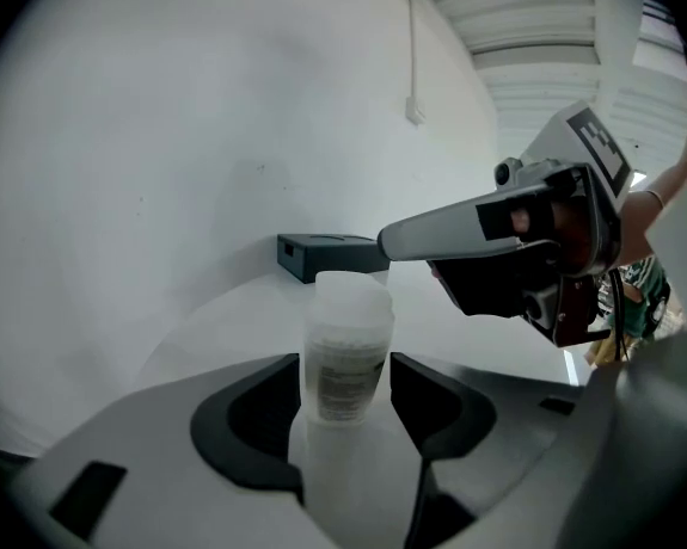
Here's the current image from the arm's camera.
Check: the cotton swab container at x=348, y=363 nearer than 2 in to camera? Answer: no
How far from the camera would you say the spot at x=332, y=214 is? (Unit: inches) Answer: about 18.4 in
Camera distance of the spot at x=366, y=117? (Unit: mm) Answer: about 421 mm
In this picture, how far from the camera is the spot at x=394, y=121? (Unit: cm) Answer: about 48.5 cm
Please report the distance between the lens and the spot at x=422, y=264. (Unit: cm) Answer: about 56.6 cm
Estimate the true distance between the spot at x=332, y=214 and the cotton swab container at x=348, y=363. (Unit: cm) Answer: about 44.2 cm
